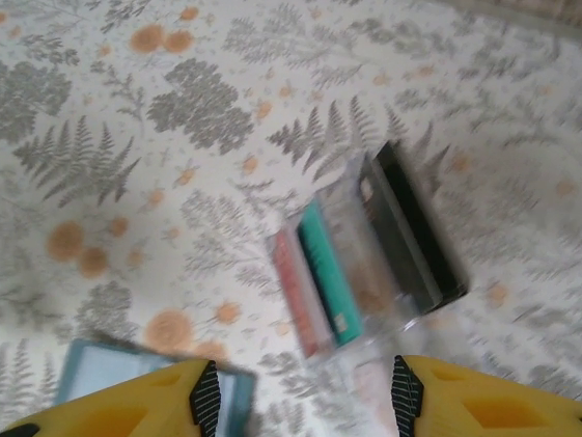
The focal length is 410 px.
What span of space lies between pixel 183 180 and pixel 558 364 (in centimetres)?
33.3

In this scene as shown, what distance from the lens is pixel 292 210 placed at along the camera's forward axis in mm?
347

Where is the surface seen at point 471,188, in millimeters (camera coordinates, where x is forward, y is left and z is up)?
(318, -144, 24)

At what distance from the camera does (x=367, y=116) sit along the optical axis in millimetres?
360

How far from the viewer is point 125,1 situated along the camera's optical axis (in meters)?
0.485

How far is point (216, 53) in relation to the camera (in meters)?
0.426

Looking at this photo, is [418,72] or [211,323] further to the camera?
[418,72]

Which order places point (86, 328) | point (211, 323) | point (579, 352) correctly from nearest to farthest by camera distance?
1. point (579, 352)
2. point (211, 323)
3. point (86, 328)

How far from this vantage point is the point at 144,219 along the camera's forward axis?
1.236 feet

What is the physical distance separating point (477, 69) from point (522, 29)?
0.185ft

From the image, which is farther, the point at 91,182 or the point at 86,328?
the point at 91,182

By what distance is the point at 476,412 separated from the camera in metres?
0.069

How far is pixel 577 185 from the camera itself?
30.1 cm

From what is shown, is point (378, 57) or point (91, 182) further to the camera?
point (91, 182)

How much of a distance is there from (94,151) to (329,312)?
0.302 metres

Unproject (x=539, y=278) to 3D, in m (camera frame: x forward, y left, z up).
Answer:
(0.285, -0.180, -0.043)

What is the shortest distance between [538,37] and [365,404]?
1.117ft

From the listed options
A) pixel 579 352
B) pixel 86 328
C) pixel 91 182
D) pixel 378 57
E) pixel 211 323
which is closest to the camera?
pixel 579 352

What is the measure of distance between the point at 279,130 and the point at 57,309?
0.258 meters

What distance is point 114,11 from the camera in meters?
0.484

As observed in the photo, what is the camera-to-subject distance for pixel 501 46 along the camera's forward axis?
35.4cm

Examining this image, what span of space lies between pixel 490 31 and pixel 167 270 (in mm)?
360

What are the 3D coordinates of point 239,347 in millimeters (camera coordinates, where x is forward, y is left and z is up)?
(318, 41, -101)
